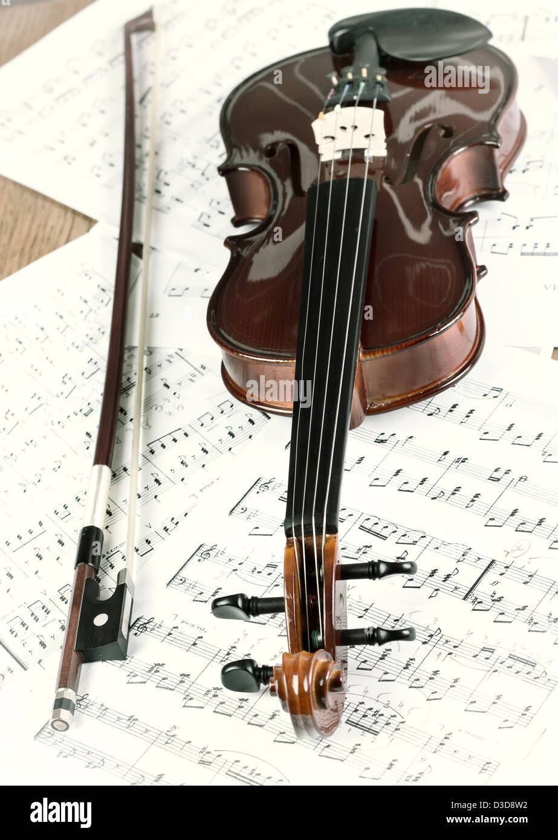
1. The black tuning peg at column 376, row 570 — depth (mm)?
Approx. 683 mm
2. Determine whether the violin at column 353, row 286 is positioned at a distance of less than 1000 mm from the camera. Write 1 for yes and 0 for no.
1
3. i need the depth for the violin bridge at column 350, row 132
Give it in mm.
Approx. 874 mm
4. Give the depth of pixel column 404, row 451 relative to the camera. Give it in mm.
Approx. 812 mm
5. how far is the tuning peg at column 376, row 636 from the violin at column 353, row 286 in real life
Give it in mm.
Approx. 216 mm
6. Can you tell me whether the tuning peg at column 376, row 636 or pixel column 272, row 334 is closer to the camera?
The tuning peg at column 376, row 636
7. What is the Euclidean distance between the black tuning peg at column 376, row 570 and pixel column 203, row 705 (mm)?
Approx. 128 mm
